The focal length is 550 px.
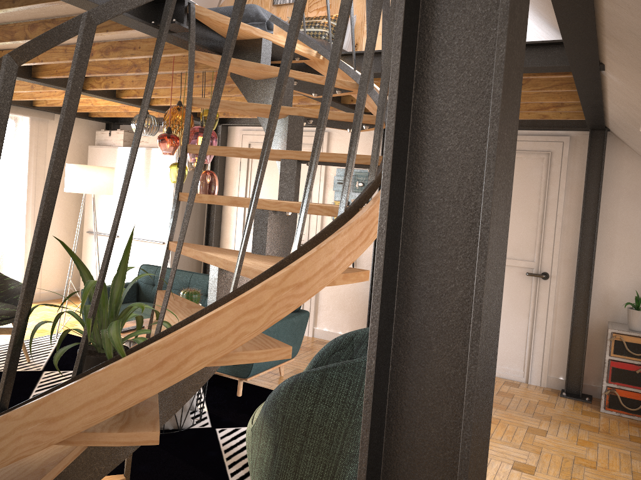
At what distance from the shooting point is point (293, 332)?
460 centimetres

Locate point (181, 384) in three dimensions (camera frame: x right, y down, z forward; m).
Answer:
(-0.52, 0.63, 2.09)

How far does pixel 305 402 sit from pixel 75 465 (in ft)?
3.03

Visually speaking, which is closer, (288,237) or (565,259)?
(288,237)

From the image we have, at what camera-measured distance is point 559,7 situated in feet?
6.60

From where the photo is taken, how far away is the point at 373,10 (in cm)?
208

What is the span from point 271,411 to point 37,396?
1.16 m

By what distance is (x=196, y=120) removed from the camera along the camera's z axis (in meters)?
6.40

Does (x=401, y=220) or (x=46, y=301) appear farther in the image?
(x=46, y=301)

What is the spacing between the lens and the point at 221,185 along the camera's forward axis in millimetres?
6765

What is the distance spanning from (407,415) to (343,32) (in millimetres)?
1461

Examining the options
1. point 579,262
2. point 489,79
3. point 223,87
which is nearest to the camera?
point 489,79

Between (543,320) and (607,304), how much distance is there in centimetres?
55

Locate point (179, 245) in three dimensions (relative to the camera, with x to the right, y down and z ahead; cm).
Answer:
(-41, 9, 163)

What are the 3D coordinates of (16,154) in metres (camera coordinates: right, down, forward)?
(-3.54, -0.72, 6.46)

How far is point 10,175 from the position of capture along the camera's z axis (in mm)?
6396

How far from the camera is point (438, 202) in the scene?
72cm

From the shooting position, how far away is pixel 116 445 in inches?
62.4

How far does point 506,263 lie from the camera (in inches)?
207

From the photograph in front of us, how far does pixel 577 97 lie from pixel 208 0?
4560mm

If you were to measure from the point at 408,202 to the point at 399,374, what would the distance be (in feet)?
0.76

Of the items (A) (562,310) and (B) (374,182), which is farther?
(A) (562,310)

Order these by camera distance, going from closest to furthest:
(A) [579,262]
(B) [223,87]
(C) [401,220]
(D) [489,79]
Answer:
(D) [489,79]
(C) [401,220]
(B) [223,87]
(A) [579,262]
